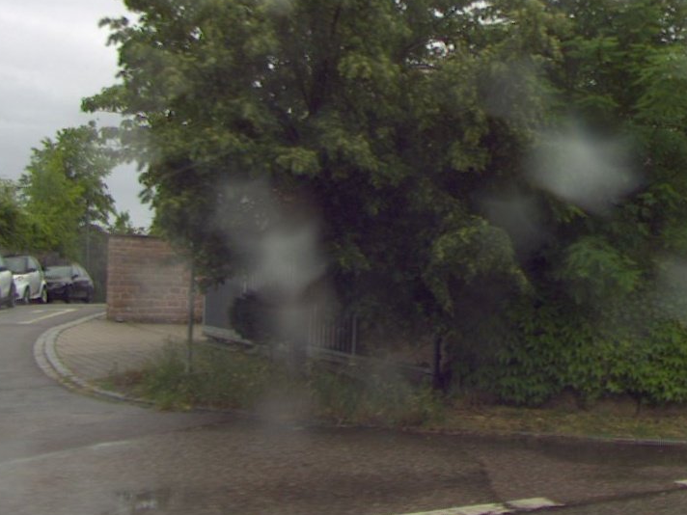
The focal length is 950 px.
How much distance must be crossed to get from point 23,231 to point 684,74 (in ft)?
97.2

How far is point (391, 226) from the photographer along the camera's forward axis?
10669 mm

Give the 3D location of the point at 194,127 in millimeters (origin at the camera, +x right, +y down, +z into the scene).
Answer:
(-1658, -1381, 10481)

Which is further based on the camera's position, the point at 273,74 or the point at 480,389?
the point at 480,389

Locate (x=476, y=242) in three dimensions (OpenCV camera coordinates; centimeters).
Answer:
(136, -15, 987)

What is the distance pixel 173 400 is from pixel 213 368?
0.69 meters

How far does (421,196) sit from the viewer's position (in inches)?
391

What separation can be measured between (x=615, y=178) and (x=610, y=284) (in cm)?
205

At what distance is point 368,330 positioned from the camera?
12.8 meters

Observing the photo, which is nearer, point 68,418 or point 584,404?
point 68,418

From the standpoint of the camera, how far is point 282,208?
11.6 meters

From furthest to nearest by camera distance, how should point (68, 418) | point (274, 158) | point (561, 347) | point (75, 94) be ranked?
point (75, 94) > point (561, 347) > point (274, 158) > point (68, 418)

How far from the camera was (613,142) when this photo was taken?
406 inches

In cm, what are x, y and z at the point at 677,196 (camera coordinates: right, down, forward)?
(410, -72, 1191)

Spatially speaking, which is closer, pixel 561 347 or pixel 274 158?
pixel 274 158

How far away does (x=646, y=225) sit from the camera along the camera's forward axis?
11.7 m

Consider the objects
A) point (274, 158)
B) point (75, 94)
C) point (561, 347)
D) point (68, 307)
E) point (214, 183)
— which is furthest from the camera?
point (75, 94)

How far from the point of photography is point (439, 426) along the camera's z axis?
977cm

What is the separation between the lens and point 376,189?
1010 cm

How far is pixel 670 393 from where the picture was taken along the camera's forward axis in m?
10.8

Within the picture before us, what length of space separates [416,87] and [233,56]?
6.09ft

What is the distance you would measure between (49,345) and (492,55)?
8.82 meters

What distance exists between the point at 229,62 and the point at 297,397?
137 inches
